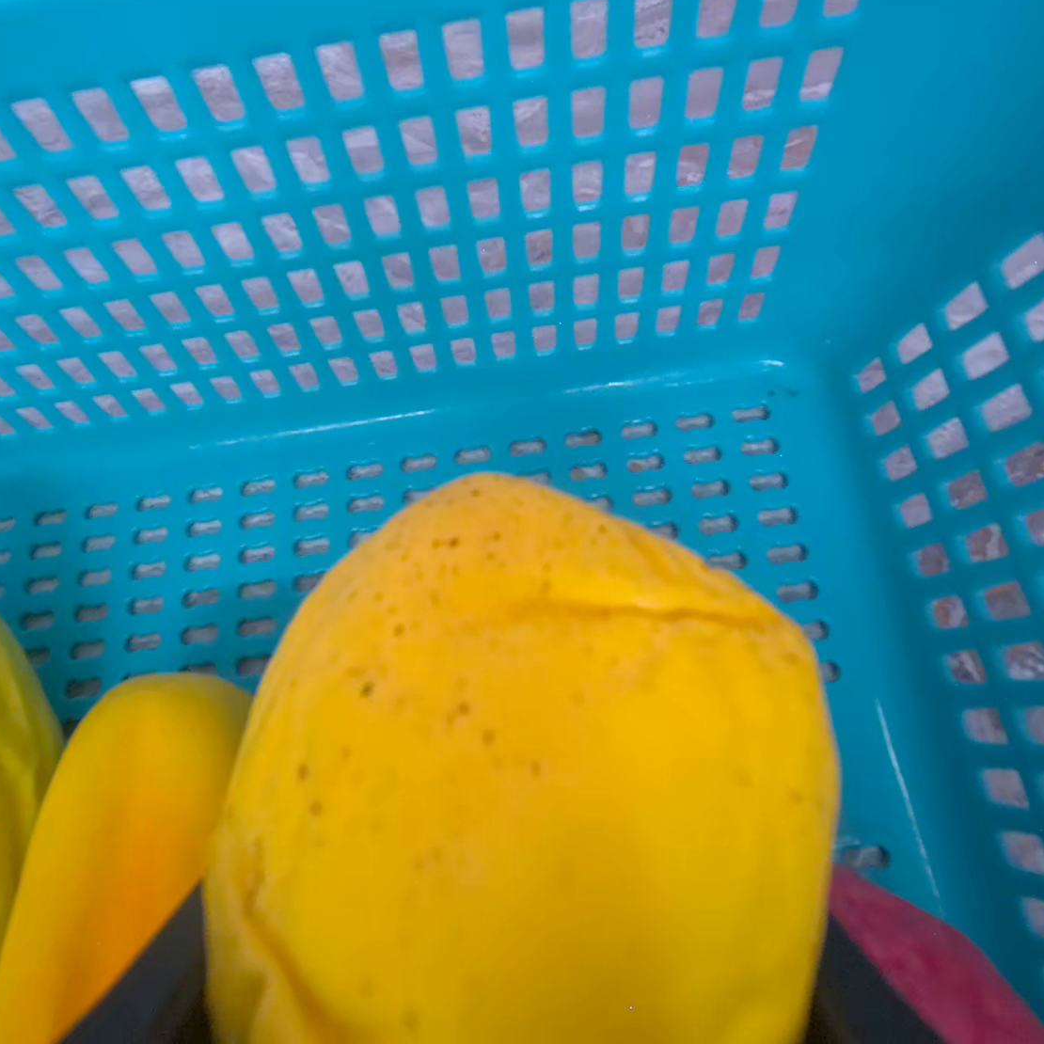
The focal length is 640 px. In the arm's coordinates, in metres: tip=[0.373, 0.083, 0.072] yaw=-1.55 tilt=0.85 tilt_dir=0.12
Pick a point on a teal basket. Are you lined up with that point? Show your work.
Teal basket: pixel (270, 12)
Going straight down, the gripper lands at: (484, 826)
Error right in the picture: about -0.029 m
Error up in the picture: about 0.110 m
Picture right, in the arm's axes = (cos(yaw), sin(yaw)) = (cos(-1.55), sin(-1.55)) = (0.021, -1.000)
Picture up, in the arm's axes = (-sin(yaw), cos(yaw)) = (1.000, 0.021)
Move = error right * picture right + error up * picture up = -0.029 * (0.021, -1.000) + 0.110 * (1.000, 0.021) = (0.109, 0.031) m
Target = tip + move = (0.373, 0.083) + (0.109, 0.031) = (0.482, 0.114) m
Length of the move = sqrt(0.109^2 + 0.031^2) = 0.113 m
Lined up (within 0.02 m)? 0.113 >= 0.02, so no
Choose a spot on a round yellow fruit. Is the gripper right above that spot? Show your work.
Round yellow fruit: pixel (514, 746)
Going straight down, the gripper lands at: (484, 826)
Error right in the picture: about 0.007 m
Error up in the picture: about 0.012 m
Picture right, in the arm's axes = (cos(yaw), sin(yaw)) = (cos(-1.55), sin(-1.55)) = (0.021, -1.000)
Picture up, in the arm's axes = (-sin(yaw), cos(yaw)) = (1.000, 0.021)
Move = error right * picture right + error up * picture up = 0.007 * (0.021, -1.000) + 0.012 * (1.000, 0.021) = (0.012, -0.007) m
Target = tip + move = (0.373, 0.083) + (0.012, -0.007) = (0.385, 0.076) m
Length of the move = sqrt(0.012^2 + (-0.007)^2) = 0.014 m
Lined up (within 0.02 m)? 0.014 < 0.02, so yes
